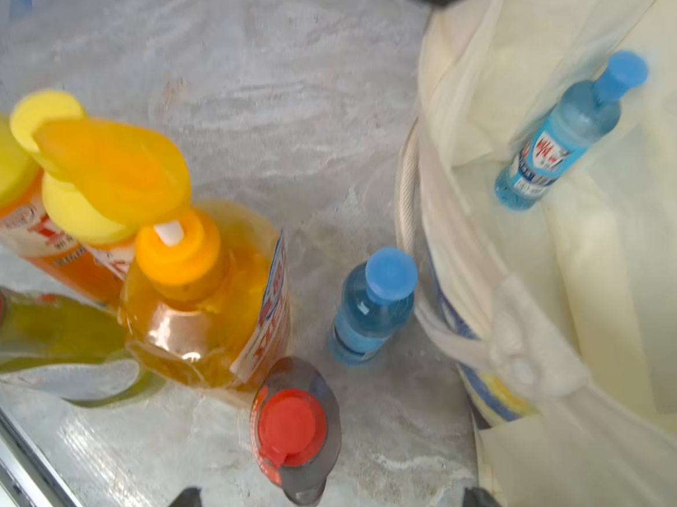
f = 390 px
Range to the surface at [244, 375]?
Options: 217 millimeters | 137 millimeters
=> 217 millimeters
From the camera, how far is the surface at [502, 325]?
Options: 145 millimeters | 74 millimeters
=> 145 millimeters
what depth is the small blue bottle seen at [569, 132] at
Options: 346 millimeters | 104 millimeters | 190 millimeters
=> 346 millimeters
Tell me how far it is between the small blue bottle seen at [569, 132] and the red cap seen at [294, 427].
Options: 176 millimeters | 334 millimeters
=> 334 millimeters
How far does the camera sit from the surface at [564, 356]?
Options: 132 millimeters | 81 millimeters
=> 132 millimeters
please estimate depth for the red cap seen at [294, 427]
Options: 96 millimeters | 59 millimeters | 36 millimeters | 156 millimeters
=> 156 millimeters
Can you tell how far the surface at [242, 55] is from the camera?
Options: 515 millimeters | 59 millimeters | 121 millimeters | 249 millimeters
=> 515 millimeters
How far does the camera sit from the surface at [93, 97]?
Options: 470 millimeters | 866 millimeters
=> 470 millimeters
